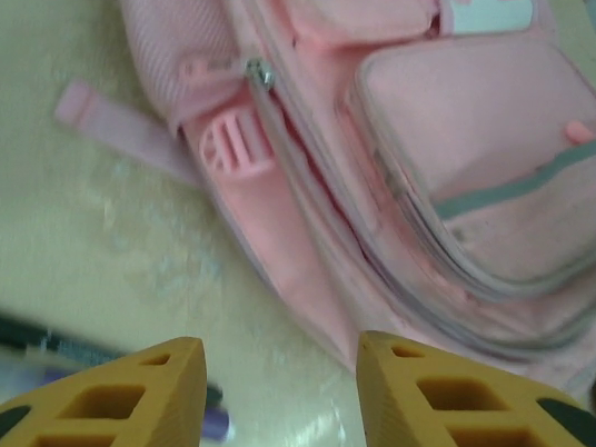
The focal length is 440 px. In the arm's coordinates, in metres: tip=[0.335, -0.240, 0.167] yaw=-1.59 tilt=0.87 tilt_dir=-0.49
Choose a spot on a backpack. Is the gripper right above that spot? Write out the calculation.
Backpack: pixel (318, 107)
Going straight down, the gripper lands at: (142, 338)
Error right in the image ≈ 0.062 m
Error up in the image ≈ 0.111 m
Image right, in the arm's axes = (cos(yaw), sin(yaw)) = (cos(-1.59), sin(-1.59)) = (-0.019, -1.000)
Image up, in the arm's axes = (-sin(yaw), cos(yaw)) = (1.000, -0.019)
Move = error right × image right + error up × image up = 0.062 × (-0.019, -1.000) + 0.111 × (1.000, -0.019) = (0.110, -0.064) m
Target = tip + move = (0.335, -0.240) + (0.110, -0.064) = (0.445, -0.304) m
Length of the move = √(0.110² + (-0.064)²) = 0.127 m
Lined up (within 0.02 m)? 0.127 ≥ 0.02, so no
